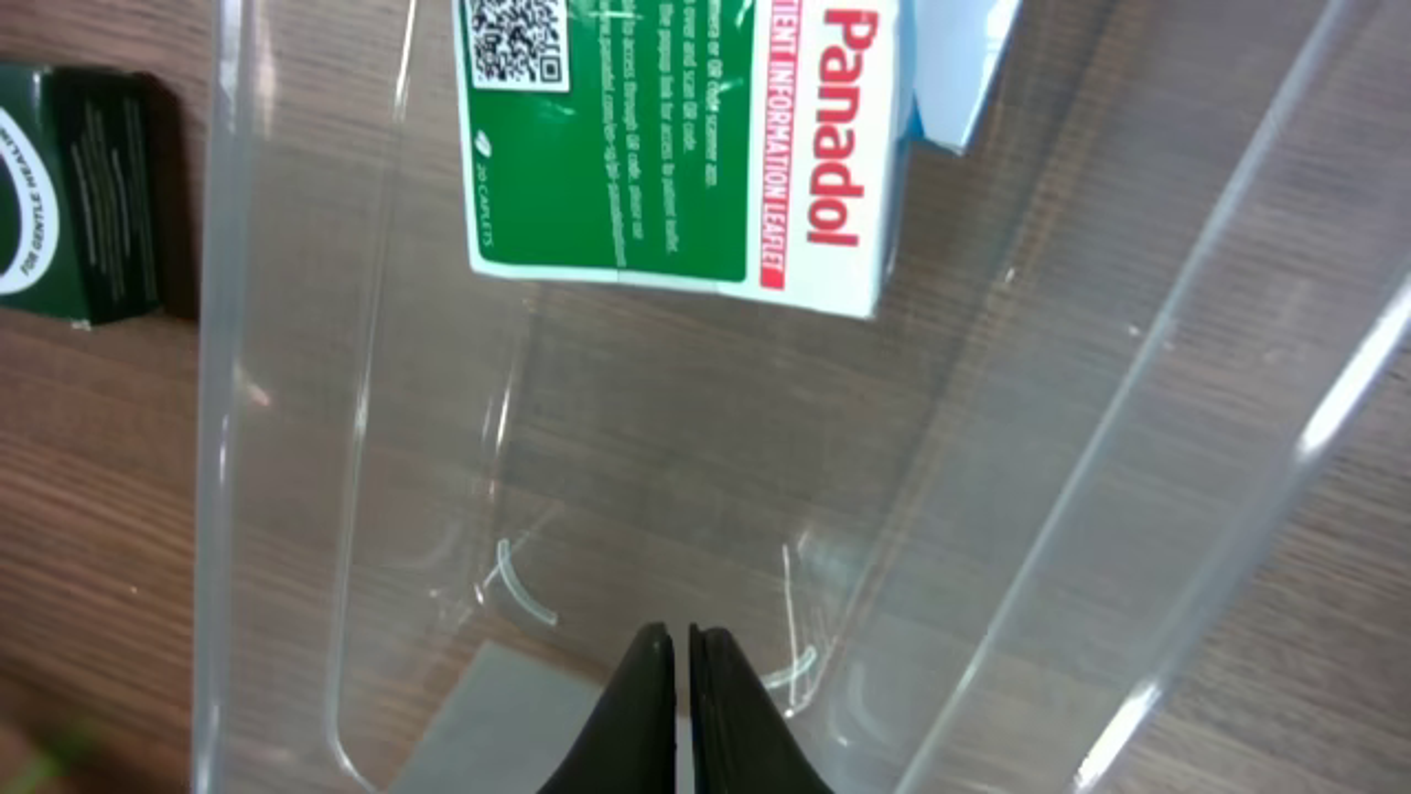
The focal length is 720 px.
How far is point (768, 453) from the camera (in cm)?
19.4
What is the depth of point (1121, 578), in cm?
18.9
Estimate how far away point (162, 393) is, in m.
0.222
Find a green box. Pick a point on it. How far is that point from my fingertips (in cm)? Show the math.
Where the fingertips would meet: pixel (697, 657), depth ~ 9.5 cm
Green box: pixel (76, 173), depth ~ 17.8 cm
Forward = object depth - fingertip depth = 17.8 - 9.5 = 8.3 cm
Right of the fingertips ~ -15.7 cm
Down from the fingertips ~ -9.1 cm
Distance = sqrt(forward**2 + right**2 + down**2) = sqrt(8.3**2 + (-15.7)**2 + (-9.1)**2) = 20.0 cm
